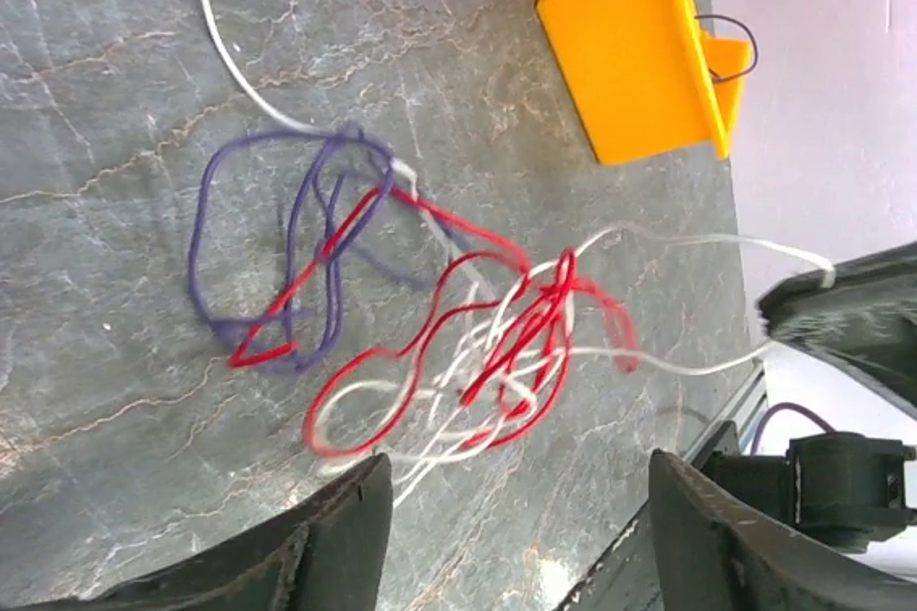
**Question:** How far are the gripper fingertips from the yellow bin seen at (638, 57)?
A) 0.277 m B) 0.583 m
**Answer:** A)

